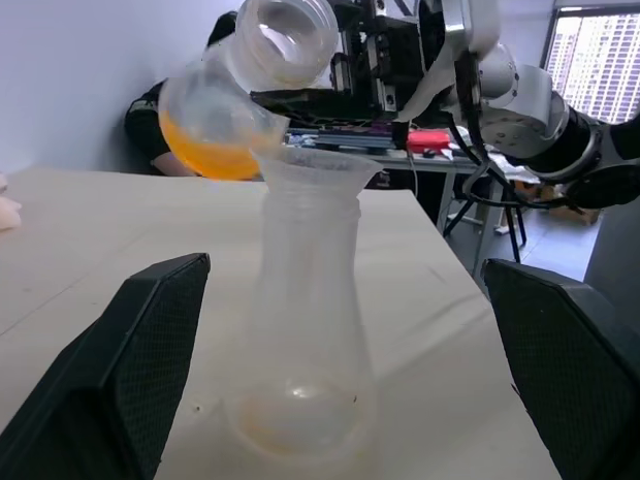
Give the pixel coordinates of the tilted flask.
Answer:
(258,72)

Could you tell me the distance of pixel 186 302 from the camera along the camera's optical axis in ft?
0.276

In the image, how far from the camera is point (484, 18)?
0.652ft

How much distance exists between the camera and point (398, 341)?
0.324m

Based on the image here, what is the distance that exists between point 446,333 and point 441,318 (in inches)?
0.97

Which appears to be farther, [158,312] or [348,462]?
[348,462]

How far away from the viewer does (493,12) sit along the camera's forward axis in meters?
0.198

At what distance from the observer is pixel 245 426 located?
0.741 feet

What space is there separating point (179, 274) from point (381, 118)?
0.192 metres

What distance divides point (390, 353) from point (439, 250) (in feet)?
0.816

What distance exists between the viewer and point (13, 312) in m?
0.330

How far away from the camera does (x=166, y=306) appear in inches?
2.87

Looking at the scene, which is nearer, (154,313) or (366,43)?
(154,313)

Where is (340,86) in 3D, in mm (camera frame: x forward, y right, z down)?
(230, 11, -87)

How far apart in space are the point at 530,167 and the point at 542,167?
13 mm

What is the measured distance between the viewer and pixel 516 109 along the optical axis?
0.291 m

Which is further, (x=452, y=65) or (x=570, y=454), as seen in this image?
(x=452, y=65)

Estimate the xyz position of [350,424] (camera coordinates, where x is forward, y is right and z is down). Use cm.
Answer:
(23.4, 1.8, 10.8)
